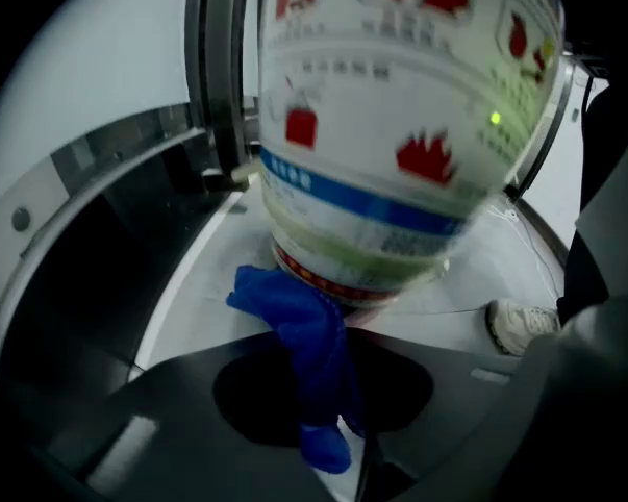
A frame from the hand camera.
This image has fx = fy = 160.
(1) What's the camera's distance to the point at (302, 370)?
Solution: The camera is 7.9 cm from the point at (302, 370).
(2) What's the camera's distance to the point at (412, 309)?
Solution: The camera is 21.3 cm from the point at (412, 309).
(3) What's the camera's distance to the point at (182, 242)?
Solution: The camera is 24.0 cm from the point at (182, 242).
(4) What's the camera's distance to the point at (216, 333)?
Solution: The camera is 17.1 cm from the point at (216, 333).
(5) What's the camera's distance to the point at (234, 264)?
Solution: The camera is 24.0 cm from the point at (234, 264).
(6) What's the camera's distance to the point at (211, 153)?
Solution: The camera is 24.6 cm from the point at (211, 153).
